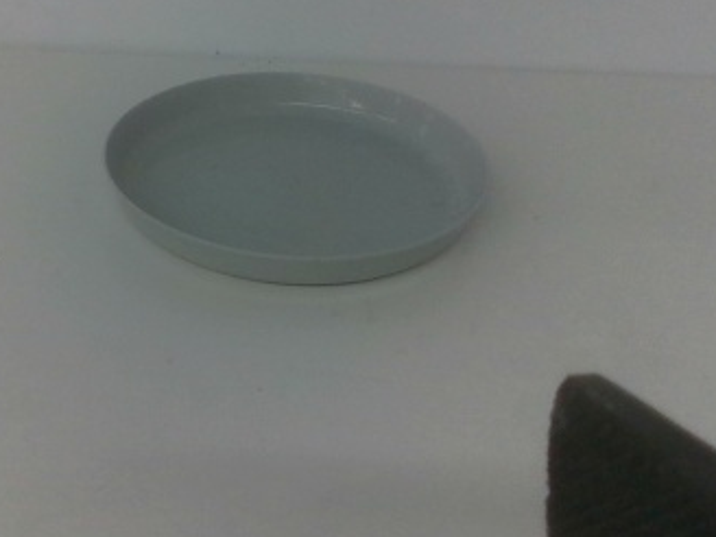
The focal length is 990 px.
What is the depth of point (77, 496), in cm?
31.2
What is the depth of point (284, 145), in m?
0.51
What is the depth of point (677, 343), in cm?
38.5
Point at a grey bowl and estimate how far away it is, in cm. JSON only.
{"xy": [295, 177], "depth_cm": 48.5}
